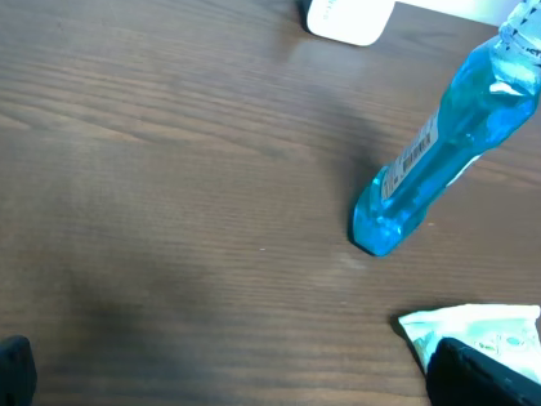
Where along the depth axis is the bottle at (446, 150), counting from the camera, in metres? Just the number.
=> 0.226
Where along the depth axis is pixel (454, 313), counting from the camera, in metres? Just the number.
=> 0.254
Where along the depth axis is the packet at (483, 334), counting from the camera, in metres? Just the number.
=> 0.238
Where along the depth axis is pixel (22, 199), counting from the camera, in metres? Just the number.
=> 0.218
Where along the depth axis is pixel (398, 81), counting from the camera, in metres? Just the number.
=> 0.449
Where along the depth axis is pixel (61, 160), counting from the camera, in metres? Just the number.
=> 0.244
